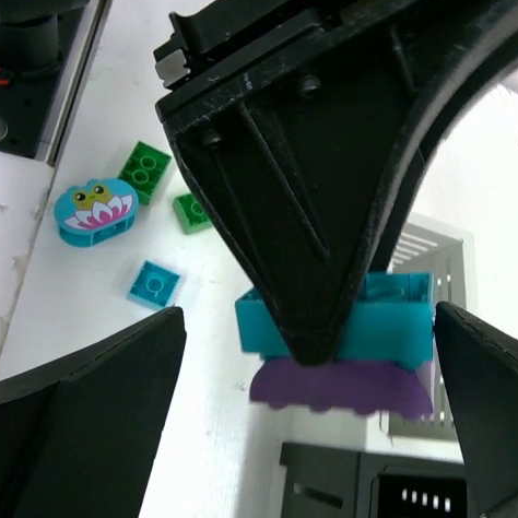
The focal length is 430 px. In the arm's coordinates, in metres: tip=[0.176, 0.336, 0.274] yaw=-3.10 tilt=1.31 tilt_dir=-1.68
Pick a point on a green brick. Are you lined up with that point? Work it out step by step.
Green brick: at (143, 171)
Where the gripper would land if lowered vertically: (309, 314)
Gap right in the picture: about -0.050 m
Gap up in the picture: about 0.179 m
Picture right, in the arm's axes = (cos(yaw), sin(yaw)) = (cos(-3.10), sin(-3.10)) = (-0.999, -0.042)
Picture up, in the arm's axes = (-sin(yaw), cos(yaw)) = (0.042, -0.999)
Move = gap right * picture right + gap up * picture up = -0.050 * (-0.999, -0.042) + 0.179 * (0.042, -0.999) = (0.057, -0.177) m
Target = tip + move = (0.176, 0.336) + (0.057, -0.177) = (0.233, 0.159) m
Length of the move = sqrt(0.057^2 + (-0.177)^2) = 0.186 m
Lined up (within 0.02 m)? 0.186 >= 0.02, so no
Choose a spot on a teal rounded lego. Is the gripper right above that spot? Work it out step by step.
Teal rounded lego: at (97, 211)
Where the gripper would land if lowered vertically: (309, 314)
Gap right in the picture: about -0.078 m
Gap up in the picture: about 0.128 m
Picture right, in the arm's axes = (cos(yaw), sin(yaw)) = (cos(-3.10), sin(-3.10)) = (-0.999, -0.042)
Picture up, in the arm's axes = (-sin(yaw), cos(yaw)) = (0.042, -0.999)
Move = gap right * picture right + gap up * picture up = -0.078 * (-0.999, -0.042) + 0.128 * (0.042, -0.999) = (0.083, -0.125) m
Target = tip + move = (0.176, 0.336) + (0.083, -0.125) = (0.259, 0.211) m
Length of the move = sqrt(0.083^2 + (-0.125)^2) = 0.150 m
Lined up (within 0.02 m)? 0.150 >= 0.02, so no
